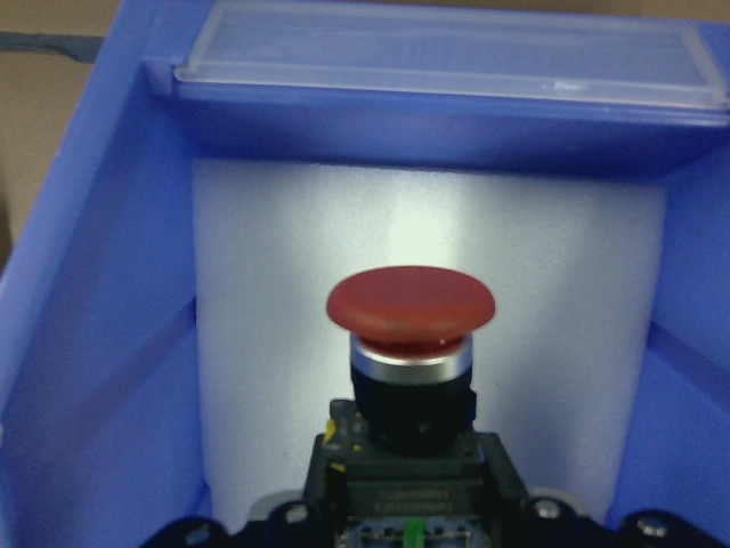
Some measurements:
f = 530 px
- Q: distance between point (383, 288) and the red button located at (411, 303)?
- About 0.5 inches, straight-line.
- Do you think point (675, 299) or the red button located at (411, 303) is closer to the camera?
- The red button located at (411, 303), it seems.
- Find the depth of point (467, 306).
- About 5.2 inches from the camera.
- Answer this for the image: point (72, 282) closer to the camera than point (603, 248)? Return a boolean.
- True
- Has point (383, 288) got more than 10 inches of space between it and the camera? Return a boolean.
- False
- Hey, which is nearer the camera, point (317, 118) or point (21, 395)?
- Closer: point (21, 395)
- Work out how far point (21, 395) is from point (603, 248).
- Around 7.3 inches, point to point.
